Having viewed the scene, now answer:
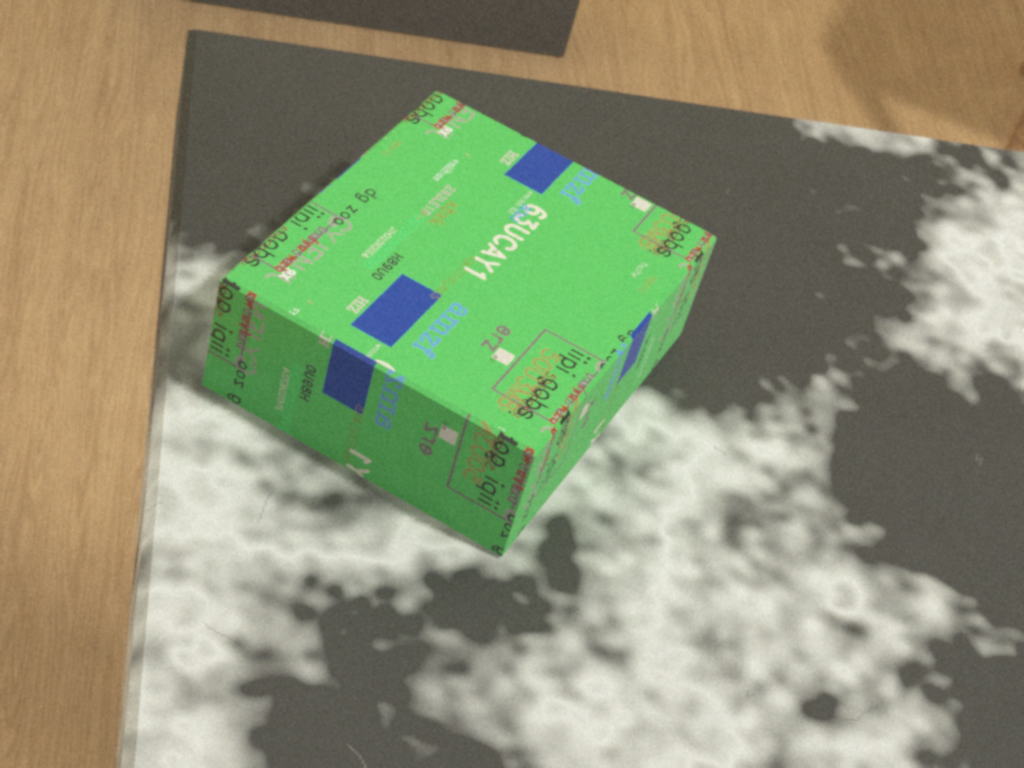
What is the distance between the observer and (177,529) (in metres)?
0.38

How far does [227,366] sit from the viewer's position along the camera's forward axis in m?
0.40

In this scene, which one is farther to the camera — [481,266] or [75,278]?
[75,278]

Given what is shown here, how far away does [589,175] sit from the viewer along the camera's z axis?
438 mm

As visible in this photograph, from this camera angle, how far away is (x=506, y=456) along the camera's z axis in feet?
1.25

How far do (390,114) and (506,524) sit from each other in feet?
0.44

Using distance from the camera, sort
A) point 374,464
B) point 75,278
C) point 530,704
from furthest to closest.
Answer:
point 75,278 → point 374,464 → point 530,704

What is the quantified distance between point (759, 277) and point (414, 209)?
95 mm

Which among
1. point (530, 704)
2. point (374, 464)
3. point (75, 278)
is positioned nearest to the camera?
point (530, 704)

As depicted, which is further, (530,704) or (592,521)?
(592,521)

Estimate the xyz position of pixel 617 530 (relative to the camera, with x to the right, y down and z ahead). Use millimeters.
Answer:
(21, 29, 408)

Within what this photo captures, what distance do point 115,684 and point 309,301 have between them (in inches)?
44.78

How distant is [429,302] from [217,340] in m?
0.04

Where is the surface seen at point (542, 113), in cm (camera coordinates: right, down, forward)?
(0.7, -6.5, 50.1)

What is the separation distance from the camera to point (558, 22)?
6.954 feet

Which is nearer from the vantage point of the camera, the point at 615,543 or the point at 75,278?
the point at 615,543

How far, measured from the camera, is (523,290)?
40.7cm

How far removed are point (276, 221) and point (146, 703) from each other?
13.2 centimetres

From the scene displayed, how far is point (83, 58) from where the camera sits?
1978 millimetres

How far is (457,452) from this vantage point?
386mm

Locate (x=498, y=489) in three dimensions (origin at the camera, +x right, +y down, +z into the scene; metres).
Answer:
(-0.002, 0.019, 0.386)

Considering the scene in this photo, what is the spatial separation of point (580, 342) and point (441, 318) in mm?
27

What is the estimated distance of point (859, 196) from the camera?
505 millimetres
